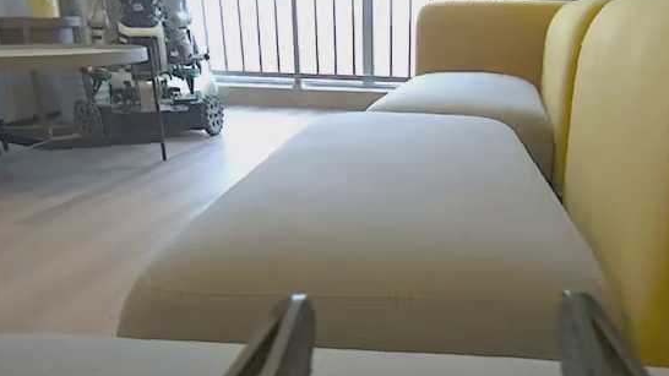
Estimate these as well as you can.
How far from the camera would you say the balcony railing at pixel [341, 3] is, in centimeters? Round it. -> 381 cm
How far from the camera would you say pixel [374, 260] is, in centimeters? Round it. -> 68 cm
How far from the camera would you say pixel [237, 156] is, in centimeters? Round it. -> 271 cm
How far from the camera would you say pixel [92, 6] is, in centimeters? Round it. -> 298 cm
How far from the camera would you say pixel [20, 10] is, in centimeters? Round it. -> 334 cm
How far from the camera would you say pixel [118, 110] is, in centimeters? Round it. -> 296 cm
What's the range from the camera to pixel [493, 161], in centimeters? Round it. -> 106 cm
In this picture, how far from the camera is pixel [393, 9], in centimeters? Round it. -> 373 cm
